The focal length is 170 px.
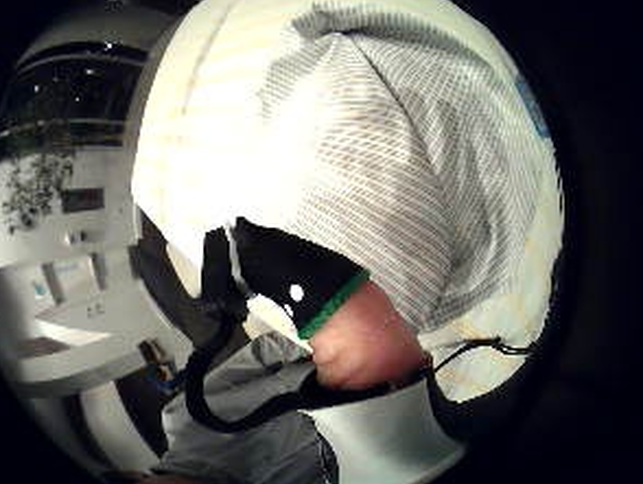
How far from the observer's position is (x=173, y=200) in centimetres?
24.1

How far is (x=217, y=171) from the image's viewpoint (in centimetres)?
18.9

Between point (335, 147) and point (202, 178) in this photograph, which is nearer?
point (335, 147)

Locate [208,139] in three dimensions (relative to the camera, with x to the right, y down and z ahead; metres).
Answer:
(-0.158, -0.154, 0.183)

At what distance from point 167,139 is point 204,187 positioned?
0.676 feet

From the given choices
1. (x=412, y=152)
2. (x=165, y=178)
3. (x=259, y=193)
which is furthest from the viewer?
(x=165, y=178)

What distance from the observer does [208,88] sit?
0.165 metres

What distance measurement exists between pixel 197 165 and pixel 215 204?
0.080 m

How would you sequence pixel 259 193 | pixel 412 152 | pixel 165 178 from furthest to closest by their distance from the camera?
pixel 165 178
pixel 259 193
pixel 412 152

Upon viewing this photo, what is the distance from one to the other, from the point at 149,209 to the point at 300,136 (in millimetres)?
467

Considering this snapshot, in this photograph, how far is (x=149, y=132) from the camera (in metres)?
0.247

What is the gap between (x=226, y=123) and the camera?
0.168 metres

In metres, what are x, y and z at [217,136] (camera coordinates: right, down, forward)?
(-0.137, -0.148, 0.178)

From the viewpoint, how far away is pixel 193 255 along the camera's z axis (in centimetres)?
24.9

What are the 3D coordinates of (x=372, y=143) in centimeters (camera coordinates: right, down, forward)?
(4.6, -7.9, 12.7)

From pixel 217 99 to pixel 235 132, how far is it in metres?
0.084

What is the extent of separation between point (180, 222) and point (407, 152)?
35.8cm

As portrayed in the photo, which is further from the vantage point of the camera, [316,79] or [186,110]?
[186,110]

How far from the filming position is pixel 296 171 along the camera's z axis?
6.05 inches

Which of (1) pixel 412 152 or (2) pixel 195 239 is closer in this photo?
(1) pixel 412 152

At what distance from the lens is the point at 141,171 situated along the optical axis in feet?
0.962

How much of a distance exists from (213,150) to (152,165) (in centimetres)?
29.3

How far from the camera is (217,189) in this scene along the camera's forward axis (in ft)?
0.639
